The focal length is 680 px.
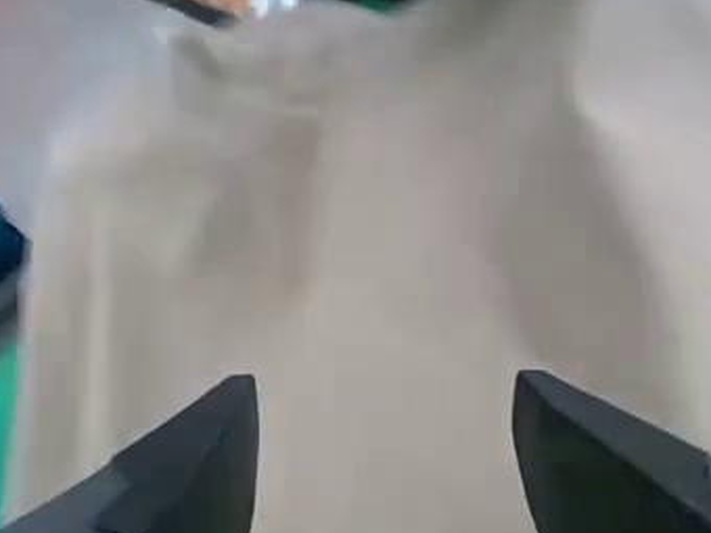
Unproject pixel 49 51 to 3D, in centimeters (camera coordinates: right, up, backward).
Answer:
(-78.0, 54.6, -169.6)

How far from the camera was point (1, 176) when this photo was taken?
55.93 inches

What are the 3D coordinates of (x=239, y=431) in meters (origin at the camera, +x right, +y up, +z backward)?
(-0.015, -0.021, -0.085)

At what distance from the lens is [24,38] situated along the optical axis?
172.0cm

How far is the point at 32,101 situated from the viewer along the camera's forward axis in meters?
1.574

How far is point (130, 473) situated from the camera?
6.9cm

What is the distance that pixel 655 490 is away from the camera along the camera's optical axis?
0.225 ft

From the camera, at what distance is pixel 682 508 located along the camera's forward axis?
2.55 inches

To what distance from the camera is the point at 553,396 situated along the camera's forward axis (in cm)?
9.4

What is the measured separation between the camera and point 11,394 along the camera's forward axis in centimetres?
22.9

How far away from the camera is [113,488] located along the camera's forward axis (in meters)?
0.066

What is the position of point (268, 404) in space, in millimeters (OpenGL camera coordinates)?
(-26, -42, -200)
